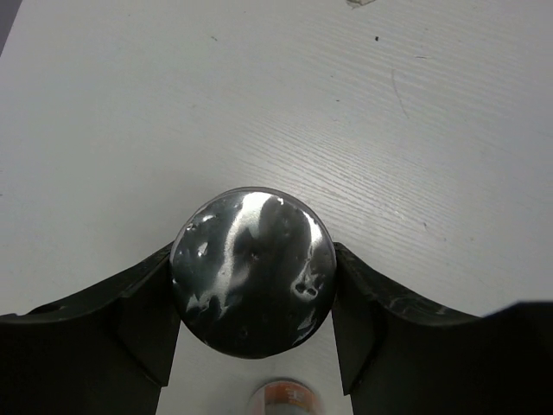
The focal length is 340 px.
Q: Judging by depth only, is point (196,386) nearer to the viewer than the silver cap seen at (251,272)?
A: No
